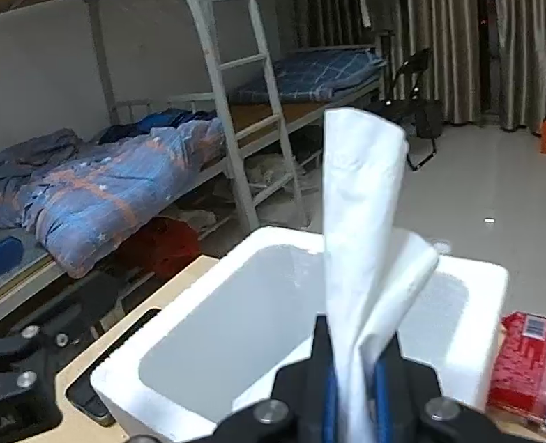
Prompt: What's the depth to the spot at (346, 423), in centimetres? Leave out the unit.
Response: 9.1

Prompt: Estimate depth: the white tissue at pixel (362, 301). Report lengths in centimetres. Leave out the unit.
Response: 10.3

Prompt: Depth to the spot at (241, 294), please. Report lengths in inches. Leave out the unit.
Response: 10.9

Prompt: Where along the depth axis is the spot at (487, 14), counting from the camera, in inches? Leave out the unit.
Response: 112.6

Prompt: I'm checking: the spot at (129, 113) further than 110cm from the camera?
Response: Yes.

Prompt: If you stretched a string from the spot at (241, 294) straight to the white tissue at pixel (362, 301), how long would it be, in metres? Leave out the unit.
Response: 0.181

